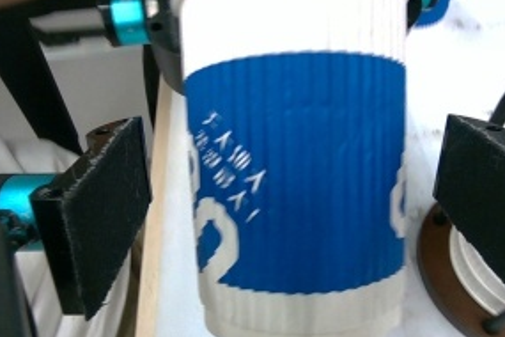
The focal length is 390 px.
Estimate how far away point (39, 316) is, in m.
0.262
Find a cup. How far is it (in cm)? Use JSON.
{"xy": [298, 151], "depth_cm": 8.5}
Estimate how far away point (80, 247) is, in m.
0.071
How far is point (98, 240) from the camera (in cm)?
7.9
